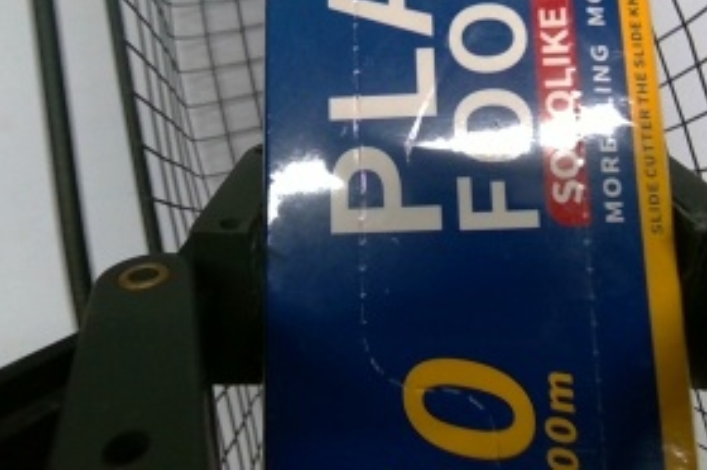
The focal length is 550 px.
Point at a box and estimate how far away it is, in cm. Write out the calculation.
Location: (478, 337)
Edges: (268, 165), (665, 165)
Span in pixels = 665 - 268 = 397 px
Real span ≈ 5.6 cm
Distance = focal length · real span / span in pixels = 550 · 5.6 / 397 = 7.8 cm
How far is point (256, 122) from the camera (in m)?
0.21
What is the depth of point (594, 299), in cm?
7.4
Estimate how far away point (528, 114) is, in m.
0.08
